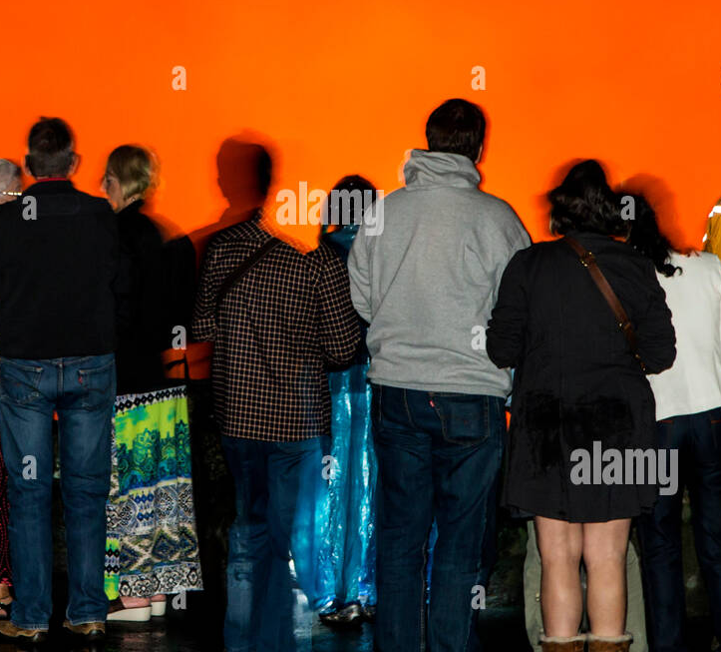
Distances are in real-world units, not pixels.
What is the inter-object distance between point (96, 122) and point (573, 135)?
2021 millimetres

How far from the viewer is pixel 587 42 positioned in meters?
5.86

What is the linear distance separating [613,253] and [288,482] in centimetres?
116

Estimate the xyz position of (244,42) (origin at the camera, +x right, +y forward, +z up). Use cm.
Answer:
(-49, 584, 120)

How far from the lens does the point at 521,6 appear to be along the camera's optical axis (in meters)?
5.86

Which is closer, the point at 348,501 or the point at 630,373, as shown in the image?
the point at 630,373

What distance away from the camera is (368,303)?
4.02 m

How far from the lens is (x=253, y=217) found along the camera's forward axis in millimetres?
4139

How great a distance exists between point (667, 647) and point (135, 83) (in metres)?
3.22

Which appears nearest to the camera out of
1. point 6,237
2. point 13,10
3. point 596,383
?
point 596,383

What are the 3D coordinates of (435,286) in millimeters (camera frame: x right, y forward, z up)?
(204, 3821, 110)

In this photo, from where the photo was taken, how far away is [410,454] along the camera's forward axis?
3.89m

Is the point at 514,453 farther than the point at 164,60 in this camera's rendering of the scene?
No

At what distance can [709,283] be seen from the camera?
3847 mm

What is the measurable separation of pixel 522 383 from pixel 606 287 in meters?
0.34

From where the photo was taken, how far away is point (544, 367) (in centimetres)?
364

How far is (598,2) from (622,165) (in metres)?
0.69

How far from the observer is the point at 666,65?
5861 millimetres

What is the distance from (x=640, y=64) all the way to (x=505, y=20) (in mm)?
600

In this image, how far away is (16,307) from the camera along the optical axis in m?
4.29

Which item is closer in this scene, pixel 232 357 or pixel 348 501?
pixel 232 357

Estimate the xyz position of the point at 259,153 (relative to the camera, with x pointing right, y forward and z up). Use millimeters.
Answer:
(-308, 4235, 527)

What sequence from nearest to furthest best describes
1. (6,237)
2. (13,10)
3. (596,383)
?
(596,383) < (6,237) < (13,10)
